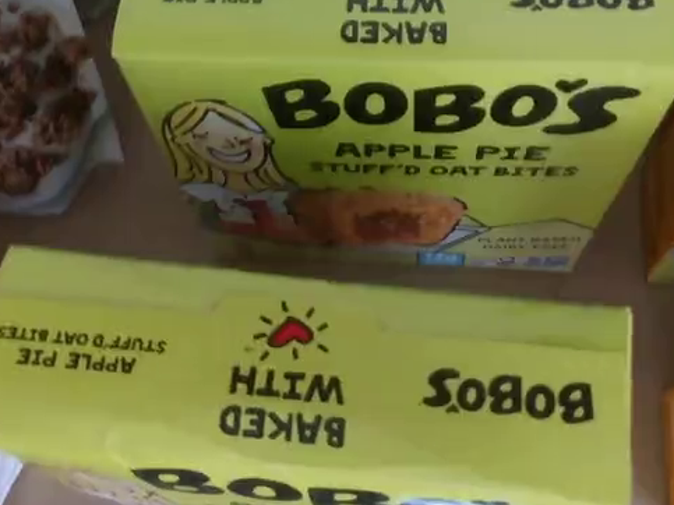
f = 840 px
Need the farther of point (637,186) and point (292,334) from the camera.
point (637,186)
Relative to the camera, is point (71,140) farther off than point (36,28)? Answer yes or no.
yes
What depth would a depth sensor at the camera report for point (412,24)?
22.8 cm
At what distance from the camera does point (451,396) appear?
19.2 cm
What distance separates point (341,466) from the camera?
19.0 cm
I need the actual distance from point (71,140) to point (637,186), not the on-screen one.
24.3 cm
